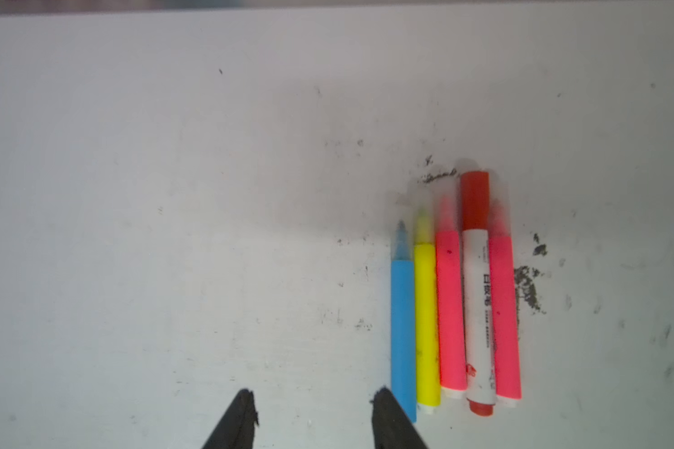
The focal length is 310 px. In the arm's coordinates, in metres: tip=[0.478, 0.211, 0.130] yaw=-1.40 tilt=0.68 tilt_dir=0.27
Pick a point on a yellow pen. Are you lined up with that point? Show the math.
Yellow pen: at (425, 250)
Spot straight below the gripper: (326, 346)
Error right in the picture ~ 0.068 m
Error up in the picture ~ 0.058 m
Picture right, in the arm's axes = (cos(yaw), sin(yaw)) = (cos(-1.40), sin(-1.40)) = (0.170, -0.985)
Picture up, in the arm's axes = (-sin(yaw), cos(yaw)) = (0.985, 0.170)
Move = error right * picture right + error up * picture up = 0.068 * (0.170, -0.985) + 0.058 * (0.985, 0.170) = (0.069, -0.057) m
Target = tip + move = (0.478, 0.211) + (0.069, -0.057) = (0.547, 0.154) m
Distance to move = sqrt(0.069**2 + (-0.057)**2) = 0.089 m
Lined up (within 0.02 m)? 0.089 >= 0.02, so no
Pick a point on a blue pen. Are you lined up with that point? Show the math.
Blue pen: at (401, 263)
Spot straight below the gripper: (326, 346)
Error right in the picture ~ 0.051 m
Error up in the picture ~ 0.051 m
Picture right, in the arm's axes = (cos(yaw), sin(yaw)) = (cos(-1.40), sin(-1.40)) = (0.170, -0.985)
Picture up, in the arm's axes = (-sin(yaw), cos(yaw)) = (0.985, 0.170)
Move = error right * picture right + error up * picture up = 0.051 * (0.170, -0.985) + 0.051 * (0.985, 0.170) = (0.059, -0.042) m
Target = tip + move = (0.478, 0.211) + (0.059, -0.042) = (0.537, 0.169) m
Distance to move = sqrt(0.059**2 + (-0.042)**2) = 0.072 m
Lined up (within 0.02 m)? 0.072 >= 0.02, so no
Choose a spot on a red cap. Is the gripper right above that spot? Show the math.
Red cap: at (474, 180)
Spot straight below the gripper: (326, 346)
Error right in the picture ~ 0.103 m
Error up in the picture ~ 0.102 m
Picture right, in the arm's axes = (cos(yaw), sin(yaw)) = (cos(-1.40), sin(-1.40)) = (0.170, -0.985)
Picture up, in the arm's axes = (-sin(yaw), cos(yaw)) = (0.985, 0.170)
Move = error right * picture right + error up * picture up = 0.103 * (0.170, -0.985) + 0.102 * (0.985, 0.170) = (0.118, -0.084) m
Target = tip + move = (0.478, 0.211) + (0.118, -0.084) = (0.596, 0.127) m
Distance to move = sqrt(0.118**2 + (-0.084)**2) = 0.145 m
Lined up (within 0.02 m)? 0.145 >= 0.02, so no
